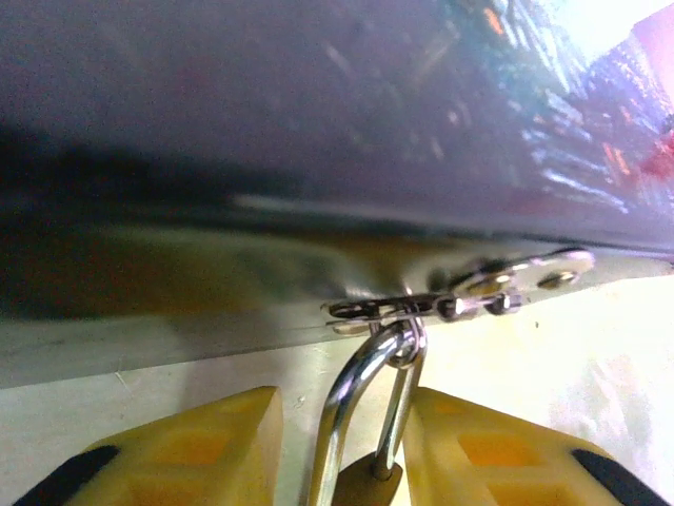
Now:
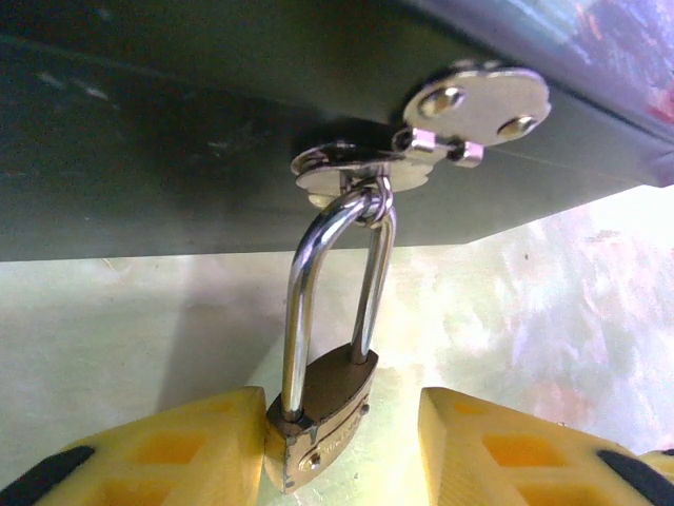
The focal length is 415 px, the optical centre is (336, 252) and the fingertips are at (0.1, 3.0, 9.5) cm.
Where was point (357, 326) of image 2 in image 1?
[382, 442]
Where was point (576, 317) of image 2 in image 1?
[591, 385]
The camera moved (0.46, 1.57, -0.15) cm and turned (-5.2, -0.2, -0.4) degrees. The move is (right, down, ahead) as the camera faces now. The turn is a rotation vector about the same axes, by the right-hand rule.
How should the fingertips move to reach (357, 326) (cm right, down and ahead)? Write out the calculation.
In image 1: (382, 442)
Lens distortion: small
Without the rotation = (382, 442) rotated by (5.2, 0.2, 0.4) degrees = (381, 399)
Parallax in y = 399 - 326 = 73 px
Pixels from centre = 399 - 252 = 147 px
Depth = (focal length * move down - pixels from centre * move ahead) / parallax = (415 * 1.57 - 147 * (-0.15)) / 73 = (651.55 - (-22.05)) / 73 = 673.6 / 73 = 9.2 cm
Right of the camera = (x - centre x) * depth / focal length = (357 - 336) * 9.2 / 415 = 0.5 cm
Down from the camera = (y - centre y) * depth / focal length = (326 - 252) * 9.2 / 415 = 1.6 cm
From the fingertips = (right, down, depth) - fingertips = (0.5, 1.6, 9.2) - (0.1, 3.0, 9.5) = (0.4, -1.4, -0.3) cm
Between the fingers? maybe
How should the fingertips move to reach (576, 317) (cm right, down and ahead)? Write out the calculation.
In image 1: (591, 385)
Lens distortion: small
Without the rotation = (591, 385) rotated by (5.2, 0.2, 0.4) degrees = (586, 346)
Parallax in y = 346 - 317 = 29 px
Pixels from centre = 346 - 252 = 94 px
Depth = (focal length * move down - pixels from centre * move ahead) / parallax = (415 * 1.57 - 94 * (-0.15)) / 29 = (651.55 - (-14.1)) / 29 = 665.65 / 29 = 23.0 cm
Right of the camera = (x - centre x) * depth / focal length = (576 - 336) * 23.0 / 415 = 13.3 cm
Down from the camera = (y - centre y) * depth / focal length = (317 - 252) * 23.0 / 415 = 3.6 cm
From the fingertips = (right, down, depth) - fingertips = (13.3, 3.6, 23.0) - (0.1, 3.0, 9.5) = (13.2, 0.6, 13.5) cm
Between the fingers? no
